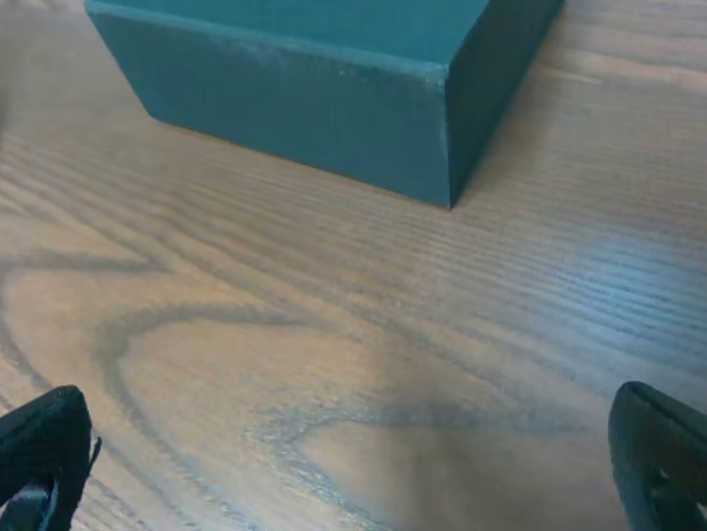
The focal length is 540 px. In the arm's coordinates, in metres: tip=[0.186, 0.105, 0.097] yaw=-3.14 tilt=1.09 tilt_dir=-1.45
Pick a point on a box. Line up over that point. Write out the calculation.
Box: at (330, 50)
Going straight down, the gripper lands at: (410, 528)
Error right in the picture ≈ -0.011 m
Error up in the picture ≈ 0.155 m
Picture right, in the arm's axes = (cos(yaw), sin(yaw)) = (cos(-3.14), sin(-3.14)) = (-1.000, -0.002)
Picture up, in the arm's axes = (-sin(yaw), cos(yaw)) = (0.002, -1.000)
Move = error right × picture right + error up × picture up = -0.011 × (-1.000, -0.002) + 0.155 × (0.002, -1.000) = (0.011, -0.155) m
Target = tip + move = (0.186, 0.105) + (0.011, -0.155) = (0.197, -0.050) m
Length of the move = √(0.011² + (-0.155)²) = 0.155 m
Already lined up (within 0.02 m)? 0.155 ≥ 0.02, so no
